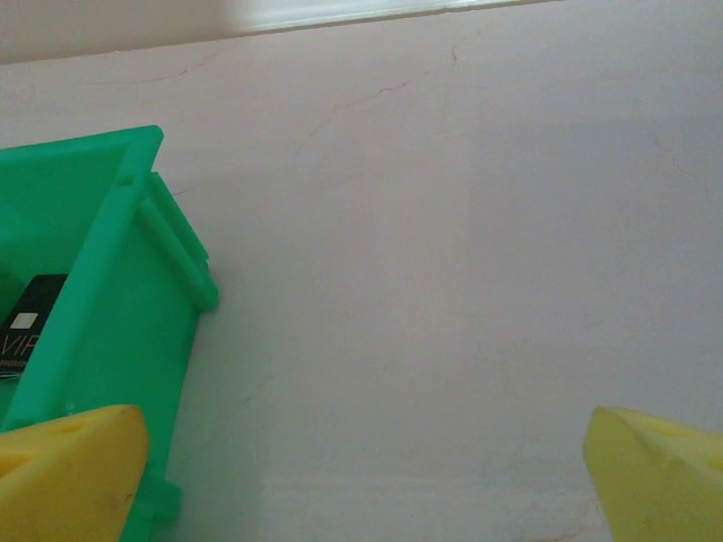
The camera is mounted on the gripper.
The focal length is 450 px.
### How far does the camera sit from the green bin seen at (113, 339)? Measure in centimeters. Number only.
14.1

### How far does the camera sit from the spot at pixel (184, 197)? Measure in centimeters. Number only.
27.3

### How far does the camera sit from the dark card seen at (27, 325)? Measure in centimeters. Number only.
20.6

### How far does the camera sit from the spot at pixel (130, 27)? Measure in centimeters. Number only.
42.6

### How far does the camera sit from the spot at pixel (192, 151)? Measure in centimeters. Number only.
30.3

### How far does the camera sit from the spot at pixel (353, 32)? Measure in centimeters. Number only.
38.2

